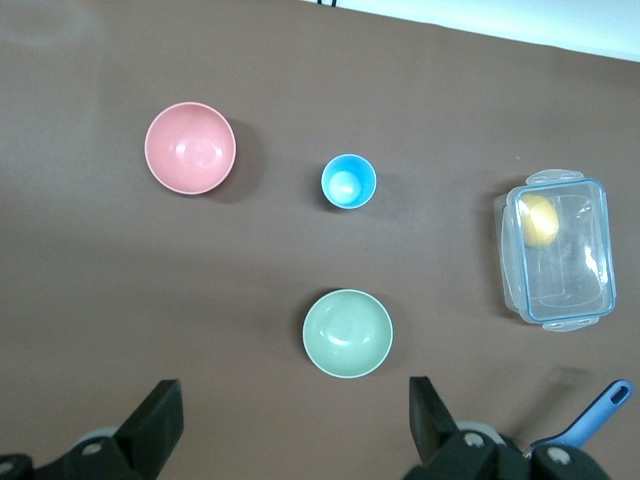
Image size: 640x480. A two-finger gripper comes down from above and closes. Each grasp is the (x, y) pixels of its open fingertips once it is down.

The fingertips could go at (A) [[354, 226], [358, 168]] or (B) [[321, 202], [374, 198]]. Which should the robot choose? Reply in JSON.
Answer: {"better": "B", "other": "finger_hits_object"}

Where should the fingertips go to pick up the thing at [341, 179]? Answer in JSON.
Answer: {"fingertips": [[320, 169], [377, 181]]}

